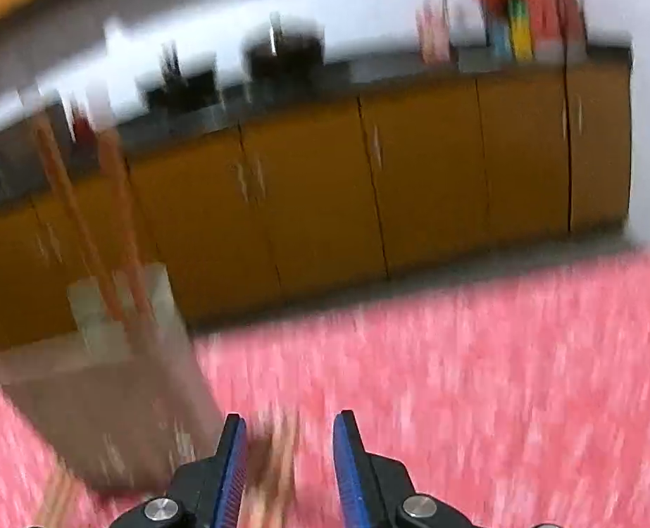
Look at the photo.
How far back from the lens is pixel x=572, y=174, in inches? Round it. Depth: 58 inches.
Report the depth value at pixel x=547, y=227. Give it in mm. 1575 millimetres, roughly.
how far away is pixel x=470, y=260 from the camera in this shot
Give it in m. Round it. Depth: 1.65 metres.
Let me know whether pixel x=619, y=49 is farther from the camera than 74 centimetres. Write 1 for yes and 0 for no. 1
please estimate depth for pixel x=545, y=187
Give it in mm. The camera is 1492 millimetres from pixel x=545, y=187.
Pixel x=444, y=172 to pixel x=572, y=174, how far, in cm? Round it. Estimated: 57 centimetres.
